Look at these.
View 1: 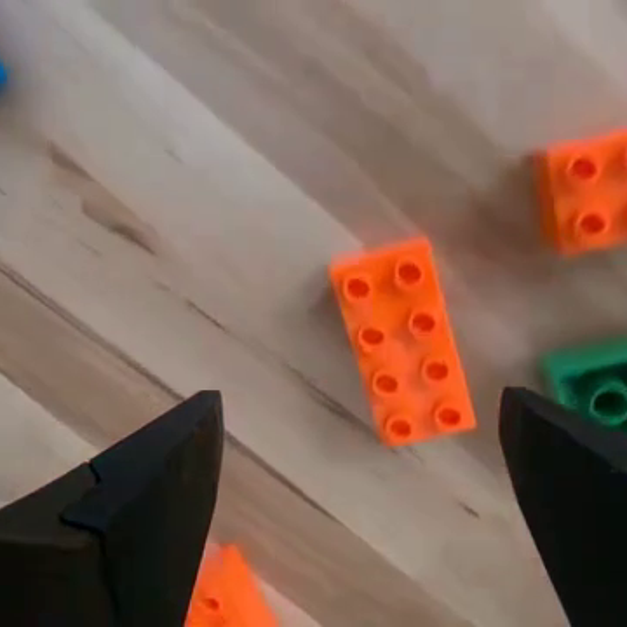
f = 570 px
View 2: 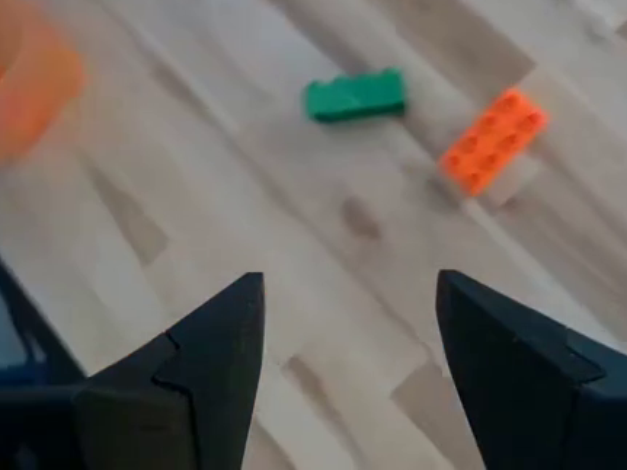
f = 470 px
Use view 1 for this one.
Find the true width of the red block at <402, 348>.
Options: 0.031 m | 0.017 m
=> 0.031 m
